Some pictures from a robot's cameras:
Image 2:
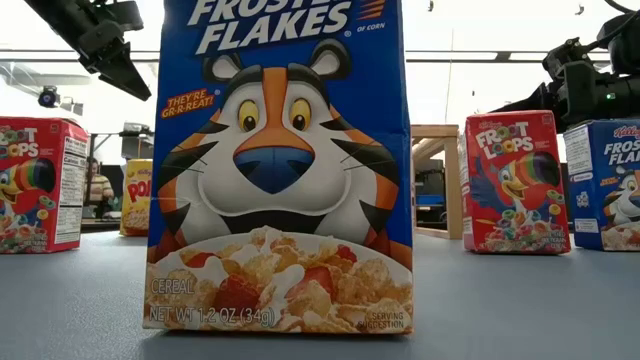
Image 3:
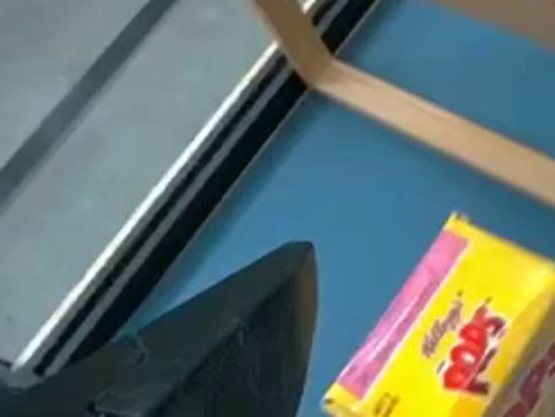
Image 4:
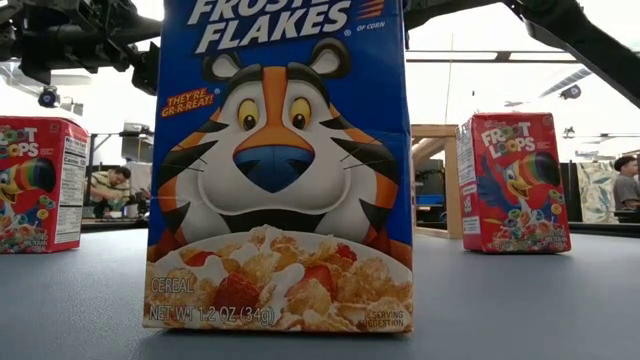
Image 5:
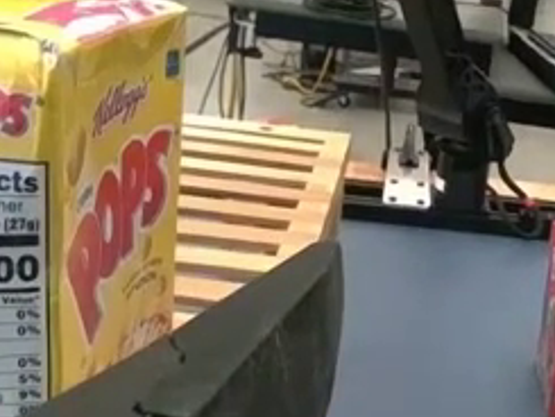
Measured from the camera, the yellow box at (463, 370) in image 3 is 19 cm away.
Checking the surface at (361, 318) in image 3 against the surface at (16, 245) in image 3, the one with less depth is the surface at (361, 318) in image 3.
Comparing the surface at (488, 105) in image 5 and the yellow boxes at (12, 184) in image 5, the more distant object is the surface at (488, 105) in image 5.
